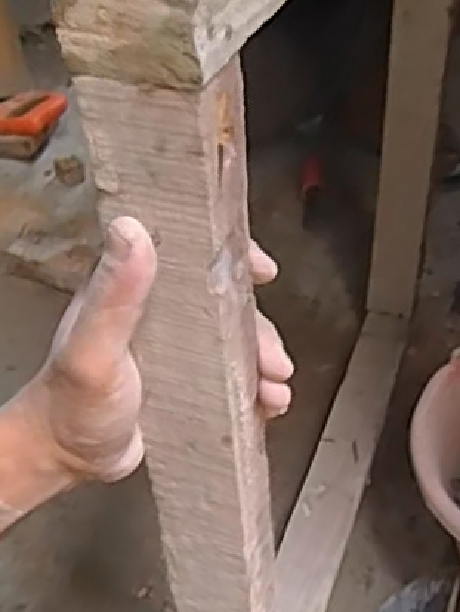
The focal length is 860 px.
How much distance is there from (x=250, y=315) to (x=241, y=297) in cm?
1.9

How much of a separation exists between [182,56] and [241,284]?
0.382 ft

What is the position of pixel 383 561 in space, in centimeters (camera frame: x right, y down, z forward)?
(14.2, 23.5, 80.2)

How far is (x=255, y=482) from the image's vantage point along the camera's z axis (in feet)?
1.454

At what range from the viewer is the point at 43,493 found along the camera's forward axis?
1.287 feet

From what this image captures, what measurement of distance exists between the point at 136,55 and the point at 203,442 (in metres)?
0.194

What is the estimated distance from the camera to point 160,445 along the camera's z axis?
42.6 centimetres

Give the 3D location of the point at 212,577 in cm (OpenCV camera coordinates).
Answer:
(-1.0, 15.1, 48.4)

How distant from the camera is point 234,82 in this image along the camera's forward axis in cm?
31.7

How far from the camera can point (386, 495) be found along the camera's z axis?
33.01 inches

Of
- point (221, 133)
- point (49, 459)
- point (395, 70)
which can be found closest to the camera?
point (221, 133)

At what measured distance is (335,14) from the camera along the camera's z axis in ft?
3.801

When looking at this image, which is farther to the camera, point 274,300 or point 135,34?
point 274,300

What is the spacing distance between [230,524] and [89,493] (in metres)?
0.436

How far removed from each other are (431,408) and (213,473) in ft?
1.152

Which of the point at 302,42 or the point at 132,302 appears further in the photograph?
the point at 302,42

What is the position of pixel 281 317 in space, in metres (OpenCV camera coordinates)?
(0.065, 0.014, 1.081)

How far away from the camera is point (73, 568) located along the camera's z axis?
0.806m

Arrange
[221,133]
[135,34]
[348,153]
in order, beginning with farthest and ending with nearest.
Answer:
[348,153] > [221,133] > [135,34]

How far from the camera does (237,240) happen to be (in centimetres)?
35.9

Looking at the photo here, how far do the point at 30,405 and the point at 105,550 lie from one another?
0.465 metres

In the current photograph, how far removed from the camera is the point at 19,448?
0.379 m
